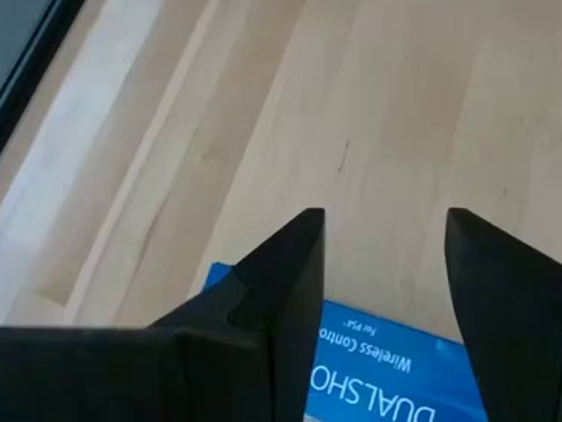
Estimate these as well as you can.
What's the approach-axis offset to the blue box at pixel (x=376, y=368) from the fingertips? Use a full sentence. Answer: The gripper's remaining advance to be level with the blue box at pixel (x=376, y=368) is 0.069 m.
